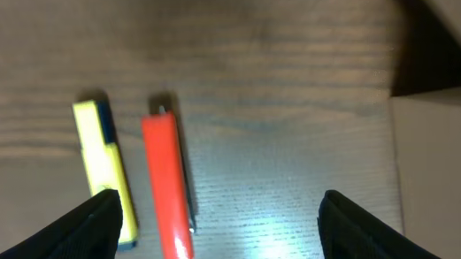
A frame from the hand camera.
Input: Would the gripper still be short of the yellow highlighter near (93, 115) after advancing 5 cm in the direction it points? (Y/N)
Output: Y
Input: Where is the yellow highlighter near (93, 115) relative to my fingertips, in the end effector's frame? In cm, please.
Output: left by 8.9 cm / down by 2.6 cm / forward by 11.1 cm
